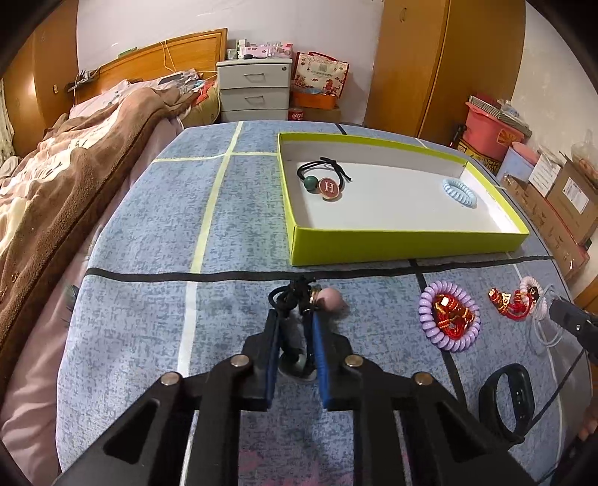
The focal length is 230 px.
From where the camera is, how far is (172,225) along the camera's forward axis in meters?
0.162

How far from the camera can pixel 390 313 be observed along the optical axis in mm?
131

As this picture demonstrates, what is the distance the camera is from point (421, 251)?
0.148m

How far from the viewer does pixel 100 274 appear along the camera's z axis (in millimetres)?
123

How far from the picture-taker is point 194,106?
0.796 m

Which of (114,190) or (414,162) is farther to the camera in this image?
(114,190)

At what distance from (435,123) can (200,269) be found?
116.5 centimetres

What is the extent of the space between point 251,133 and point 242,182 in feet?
0.418

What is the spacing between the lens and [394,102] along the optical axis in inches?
39.60

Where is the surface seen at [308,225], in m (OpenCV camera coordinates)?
(0.010, -0.023, 0.170)

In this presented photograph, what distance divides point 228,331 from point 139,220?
0.129 meters

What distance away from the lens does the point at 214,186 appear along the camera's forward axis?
0.196 metres

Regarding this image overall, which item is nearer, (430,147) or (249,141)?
(249,141)

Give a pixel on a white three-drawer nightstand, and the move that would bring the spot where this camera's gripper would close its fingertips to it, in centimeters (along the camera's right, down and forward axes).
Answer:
[254, 90], offset (-21.4, -91.1, 83.1)

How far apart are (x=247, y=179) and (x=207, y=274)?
10.9cm

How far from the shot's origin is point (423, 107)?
76.3cm

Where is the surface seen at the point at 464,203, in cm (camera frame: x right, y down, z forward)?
(20.1, -6.4, 21.5)

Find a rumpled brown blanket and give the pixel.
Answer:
[71,157]

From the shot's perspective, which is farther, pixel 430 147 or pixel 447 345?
pixel 430 147
